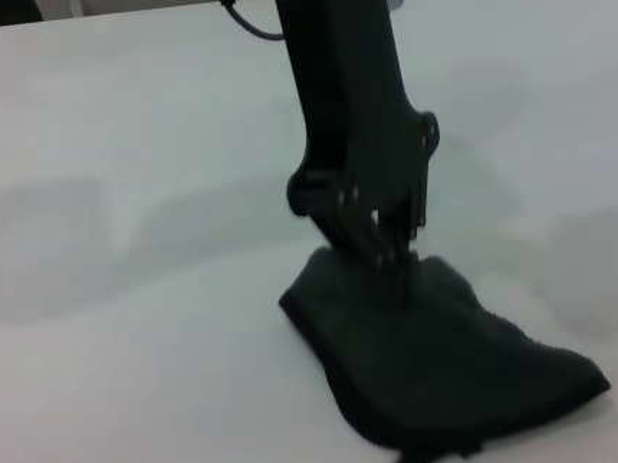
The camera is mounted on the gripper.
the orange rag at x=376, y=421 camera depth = can't see any orange rag
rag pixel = x=443, y=354
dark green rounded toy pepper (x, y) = not in this picture
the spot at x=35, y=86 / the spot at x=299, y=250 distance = 26.5 cm
